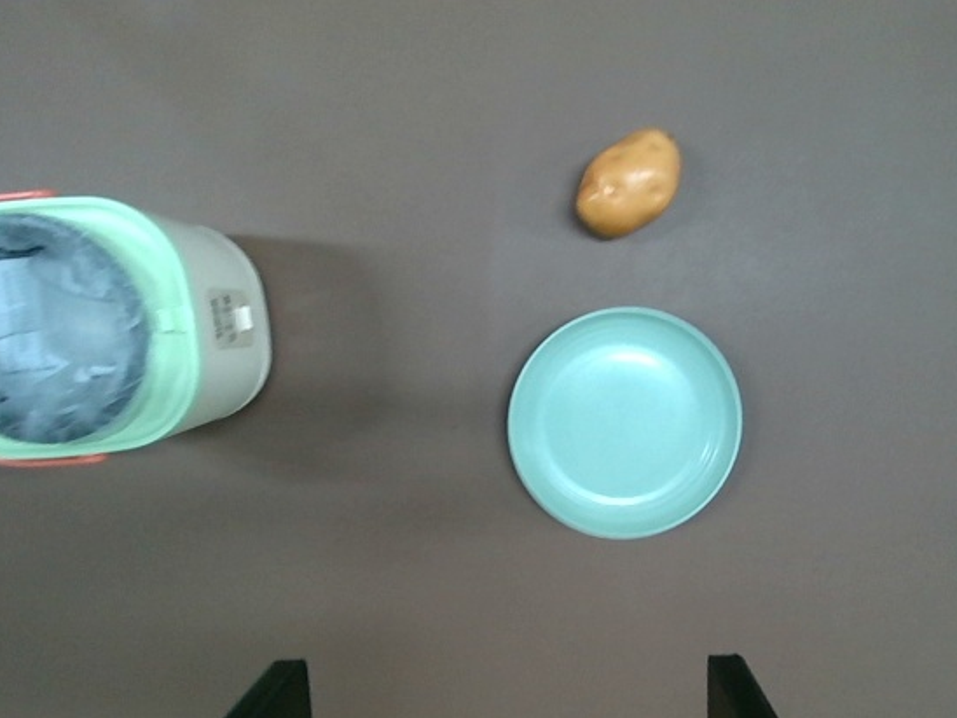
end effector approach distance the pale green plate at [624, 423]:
439 millimeters
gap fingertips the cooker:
383 millimeters
